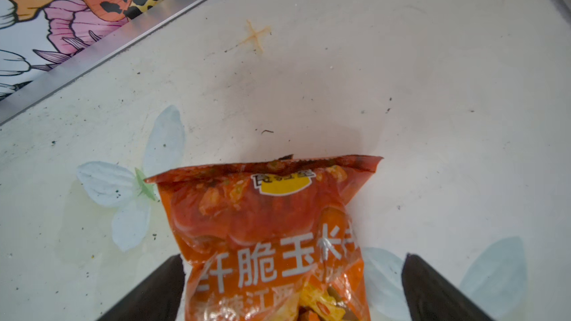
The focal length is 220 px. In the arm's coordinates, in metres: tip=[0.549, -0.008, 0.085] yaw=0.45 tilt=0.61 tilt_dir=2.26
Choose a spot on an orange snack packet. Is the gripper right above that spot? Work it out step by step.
Orange snack packet: at (270, 215)
Going straight down, the gripper lands at: (291, 267)
Offset right in the picture ≈ -0.010 m
Offset up in the picture ≈ 0.019 m
Picture right, in the arm's axes = (cos(yaw), sin(yaw)) = (cos(0.45), sin(0.45)) = (0.900, 0.435)
Picture up, in the arm's axes = (-sin(yaw), cos(yaw)) = (-0.435, 0.900)
Move = offset right * picture right + offset up * picture up = -0.010 * (0.900, 0.435) + 0.019 * (-0.435, 0.900) = (-0.017, 0.013) m
New position = tip + move = (0.549, -0.008) + (-0.017, 0.013) = (0.532, 0.005) m
Length of the move = sqrt((-0.017)^2 + 0.013^2) = 0.021 m
Lined up (within 0.02 m)? 0.021 >= 0.02, so no
